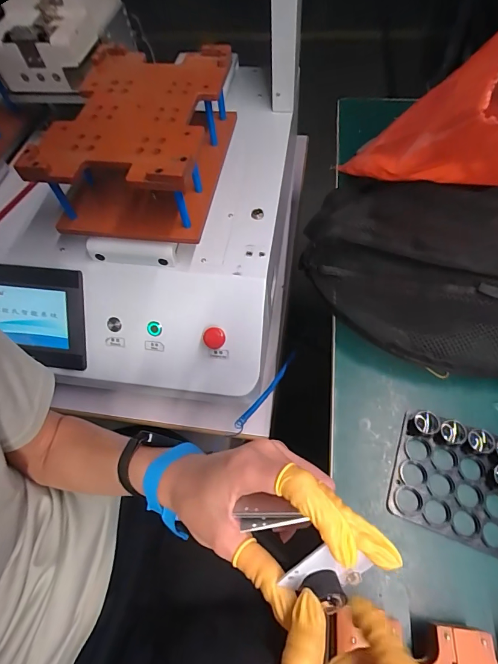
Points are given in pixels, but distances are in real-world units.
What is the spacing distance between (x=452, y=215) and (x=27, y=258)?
557 mm

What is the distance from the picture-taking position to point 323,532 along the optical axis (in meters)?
0.195

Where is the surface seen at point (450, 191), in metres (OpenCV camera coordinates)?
(0.237, -0.165, 0.436)

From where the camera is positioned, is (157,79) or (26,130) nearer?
(157,79)

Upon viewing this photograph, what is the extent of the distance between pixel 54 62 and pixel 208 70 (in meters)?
0.211

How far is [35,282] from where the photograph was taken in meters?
0.523

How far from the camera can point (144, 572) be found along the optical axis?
44.6 cm

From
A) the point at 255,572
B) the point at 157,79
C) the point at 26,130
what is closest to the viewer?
the point at 255,572

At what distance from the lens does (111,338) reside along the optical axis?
0.532m

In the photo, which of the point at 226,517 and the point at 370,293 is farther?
the point at 370,293

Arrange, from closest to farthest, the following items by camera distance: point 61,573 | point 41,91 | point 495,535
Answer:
1. point 495,535
2. point 61,573
3. point 41,91

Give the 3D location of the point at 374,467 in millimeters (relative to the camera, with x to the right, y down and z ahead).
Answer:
(117, 127, 347)

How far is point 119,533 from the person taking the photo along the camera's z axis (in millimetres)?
463

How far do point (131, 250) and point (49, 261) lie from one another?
0.130 meters

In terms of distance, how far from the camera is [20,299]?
0.533 meters

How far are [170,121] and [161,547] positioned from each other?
0.520 metres

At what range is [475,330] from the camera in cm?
38.4

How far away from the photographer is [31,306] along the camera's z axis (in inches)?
21.04

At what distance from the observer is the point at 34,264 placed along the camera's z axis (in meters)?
0.525

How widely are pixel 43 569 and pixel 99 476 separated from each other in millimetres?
124

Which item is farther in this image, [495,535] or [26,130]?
[26,130]

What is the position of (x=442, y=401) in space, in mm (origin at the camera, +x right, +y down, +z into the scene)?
(198, 71, 379)

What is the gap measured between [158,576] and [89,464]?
0.197m
